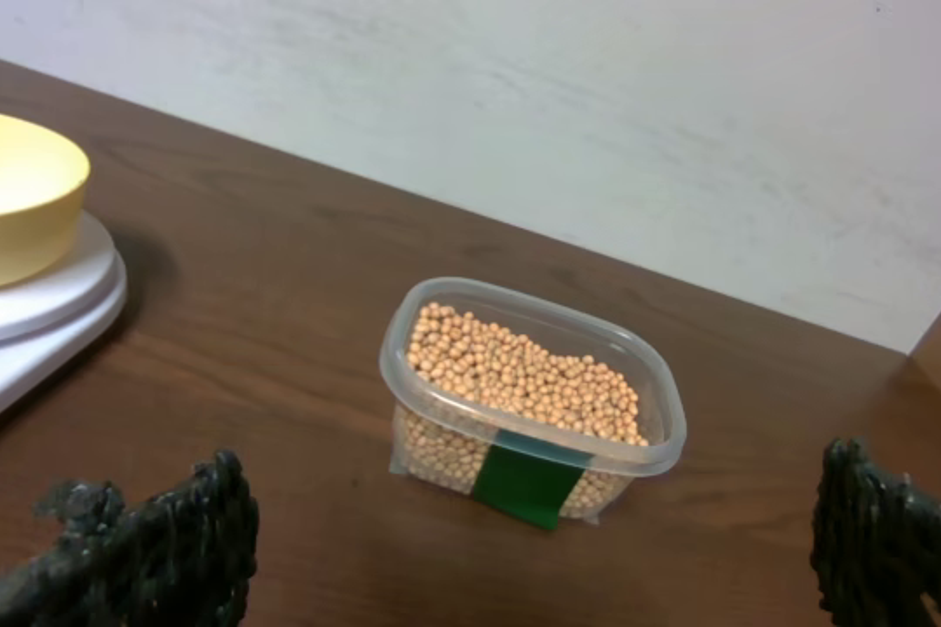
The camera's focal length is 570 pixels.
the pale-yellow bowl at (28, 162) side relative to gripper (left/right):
left
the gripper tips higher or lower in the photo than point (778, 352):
lower
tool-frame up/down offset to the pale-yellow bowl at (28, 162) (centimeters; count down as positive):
-2
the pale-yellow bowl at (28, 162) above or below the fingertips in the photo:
above
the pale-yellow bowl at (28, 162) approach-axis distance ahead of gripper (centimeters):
23
